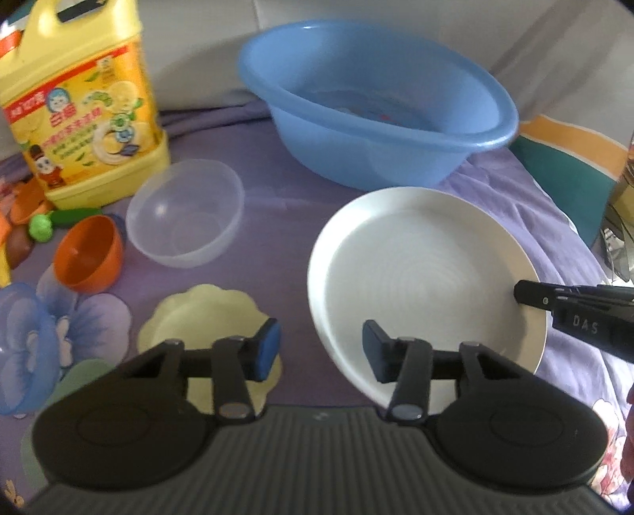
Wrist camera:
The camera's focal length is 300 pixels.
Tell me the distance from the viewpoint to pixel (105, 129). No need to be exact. around 7in
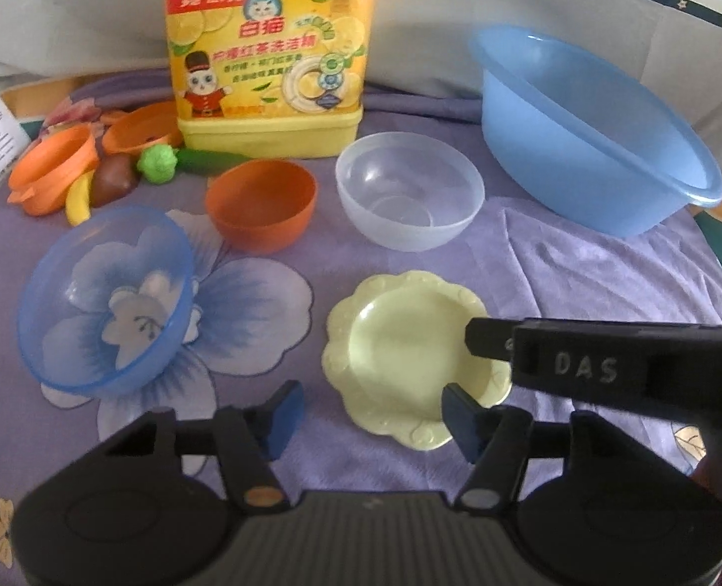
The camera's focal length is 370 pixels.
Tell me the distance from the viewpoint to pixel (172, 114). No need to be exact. around 12in
